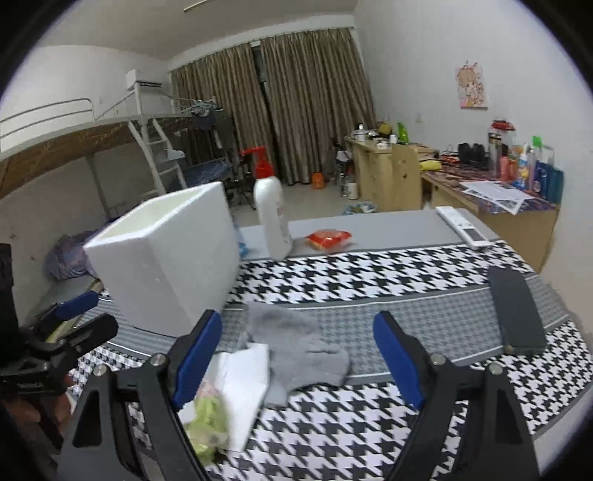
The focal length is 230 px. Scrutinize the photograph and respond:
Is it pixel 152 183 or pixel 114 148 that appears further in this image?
pixel 152 183

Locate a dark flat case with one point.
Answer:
(515, 311)

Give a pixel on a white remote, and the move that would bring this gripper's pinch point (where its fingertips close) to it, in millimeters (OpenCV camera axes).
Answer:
(463,226), offset (341, -90, 244)

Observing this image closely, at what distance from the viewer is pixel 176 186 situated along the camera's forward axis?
120.92 inches

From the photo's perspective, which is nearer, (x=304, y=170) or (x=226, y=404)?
(x=226, y=404)

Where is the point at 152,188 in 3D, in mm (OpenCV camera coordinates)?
(-2166, -953, 2809)

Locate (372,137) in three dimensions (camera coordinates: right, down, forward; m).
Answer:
(0.937, -1.430, 2.455)

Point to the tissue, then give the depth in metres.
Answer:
(241, 385), 0.197 metres

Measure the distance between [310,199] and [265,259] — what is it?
2.705 meters

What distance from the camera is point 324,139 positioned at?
3.396 m

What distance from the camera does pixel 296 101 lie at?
10.122ft

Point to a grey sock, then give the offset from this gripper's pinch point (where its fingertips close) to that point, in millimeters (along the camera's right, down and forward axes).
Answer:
[297,344], offset (-1, 68, 113)

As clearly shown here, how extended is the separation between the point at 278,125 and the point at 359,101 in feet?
4.566

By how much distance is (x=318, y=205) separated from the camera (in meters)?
2.754

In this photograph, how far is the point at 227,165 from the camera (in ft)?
11.125

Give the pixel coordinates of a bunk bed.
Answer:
(111, 148)

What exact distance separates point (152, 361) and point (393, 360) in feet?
0.326

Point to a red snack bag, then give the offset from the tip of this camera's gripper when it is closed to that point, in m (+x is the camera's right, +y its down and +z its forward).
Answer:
(328,239), offset (0.055, -0.059, 0.273)

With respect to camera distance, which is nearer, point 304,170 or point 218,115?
point 218,115

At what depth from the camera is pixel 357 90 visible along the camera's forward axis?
2.872 meters

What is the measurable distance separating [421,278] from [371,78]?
370.9 cm

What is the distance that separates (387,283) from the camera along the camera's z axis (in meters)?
0.310

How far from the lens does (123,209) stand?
80.39 inches
